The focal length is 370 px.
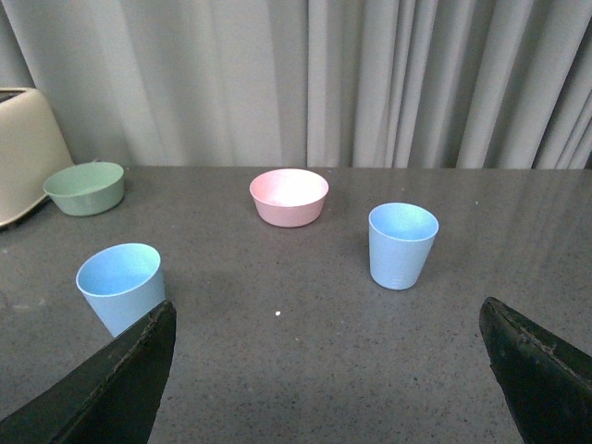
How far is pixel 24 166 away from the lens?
58.4 centimetres

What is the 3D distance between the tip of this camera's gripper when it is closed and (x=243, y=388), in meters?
0.27

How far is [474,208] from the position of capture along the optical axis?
0.60 metres

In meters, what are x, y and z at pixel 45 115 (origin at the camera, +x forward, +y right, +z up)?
(0.631, -0.433, 0.192)

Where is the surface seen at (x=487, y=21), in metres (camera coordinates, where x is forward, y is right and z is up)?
(0.599, 0.313, 0.336)

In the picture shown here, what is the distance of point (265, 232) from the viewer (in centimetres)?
54.4

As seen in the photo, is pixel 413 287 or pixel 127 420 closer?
pixel 127 420

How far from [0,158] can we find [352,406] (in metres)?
0.59

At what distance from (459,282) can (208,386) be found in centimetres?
31.4

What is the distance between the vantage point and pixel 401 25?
56.0cm

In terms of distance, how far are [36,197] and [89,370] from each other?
26.43 inches

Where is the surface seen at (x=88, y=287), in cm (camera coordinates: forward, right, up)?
(35.1, -19.9, -5.8)

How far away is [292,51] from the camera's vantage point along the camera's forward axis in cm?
60.7

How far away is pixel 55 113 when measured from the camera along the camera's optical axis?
0.69m

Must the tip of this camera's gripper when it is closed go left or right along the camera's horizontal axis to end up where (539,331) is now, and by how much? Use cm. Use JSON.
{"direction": "right", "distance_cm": 4.7}

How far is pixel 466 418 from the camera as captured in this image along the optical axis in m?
0.31

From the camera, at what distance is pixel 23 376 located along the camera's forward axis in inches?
13.59

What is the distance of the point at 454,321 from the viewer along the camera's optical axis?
0.40m

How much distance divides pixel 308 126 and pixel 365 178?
14.5cm

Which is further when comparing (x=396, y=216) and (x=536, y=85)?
(x=536, y=85)

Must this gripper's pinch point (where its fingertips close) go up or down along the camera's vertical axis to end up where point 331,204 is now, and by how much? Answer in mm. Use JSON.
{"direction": "up", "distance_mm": 58}

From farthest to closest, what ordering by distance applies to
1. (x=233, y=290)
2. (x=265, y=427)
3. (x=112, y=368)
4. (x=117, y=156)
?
(x=117, y=156)
(x=233, y=290)
(x=265, y=427)
(x=112, y=368)

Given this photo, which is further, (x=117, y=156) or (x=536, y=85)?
(x=117, y=156)

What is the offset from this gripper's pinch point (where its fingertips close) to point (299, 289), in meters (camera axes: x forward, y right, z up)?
(0.341, -0.004, -0.054)

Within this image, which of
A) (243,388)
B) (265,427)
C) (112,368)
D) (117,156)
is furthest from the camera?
(117,156)

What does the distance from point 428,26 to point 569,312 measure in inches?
17.28

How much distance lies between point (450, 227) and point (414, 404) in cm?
30.8
